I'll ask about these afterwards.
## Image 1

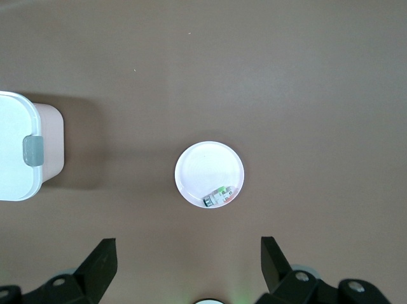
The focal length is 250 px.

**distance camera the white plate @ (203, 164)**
26.2 inches

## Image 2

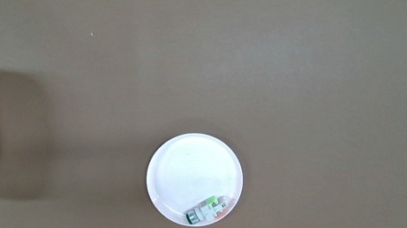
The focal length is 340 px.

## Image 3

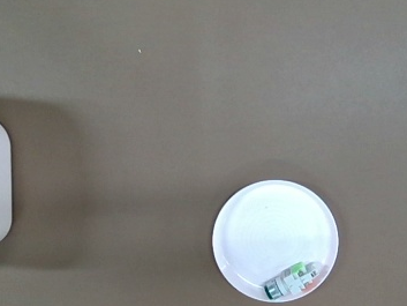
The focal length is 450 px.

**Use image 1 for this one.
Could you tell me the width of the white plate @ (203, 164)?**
7.2 inches

